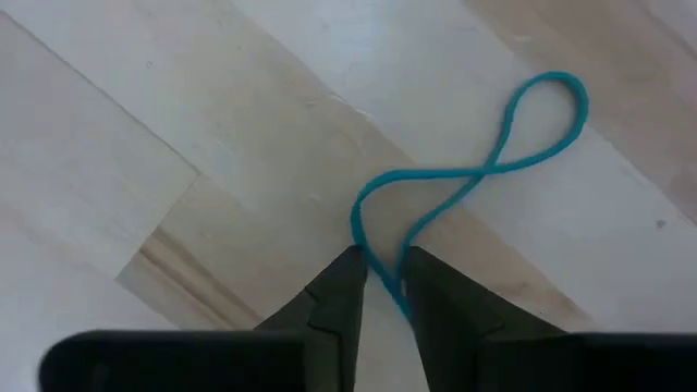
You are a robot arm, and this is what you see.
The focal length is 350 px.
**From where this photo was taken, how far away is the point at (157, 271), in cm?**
~10 cm

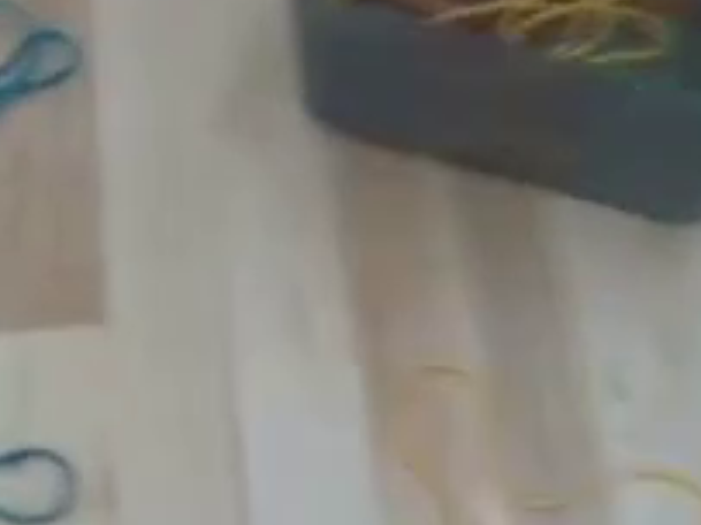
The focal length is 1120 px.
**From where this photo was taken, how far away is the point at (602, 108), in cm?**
~39 cm

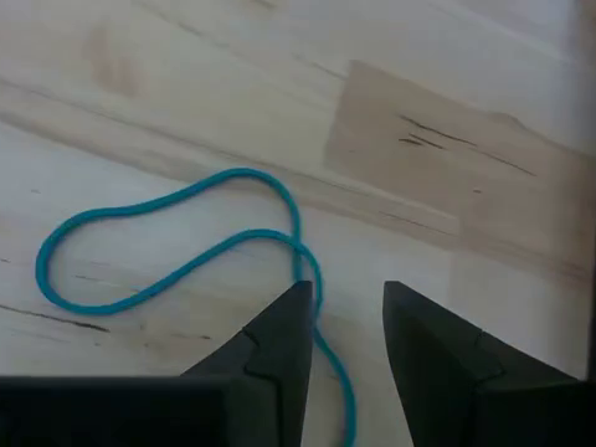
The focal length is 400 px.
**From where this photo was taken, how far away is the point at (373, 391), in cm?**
~12 cm

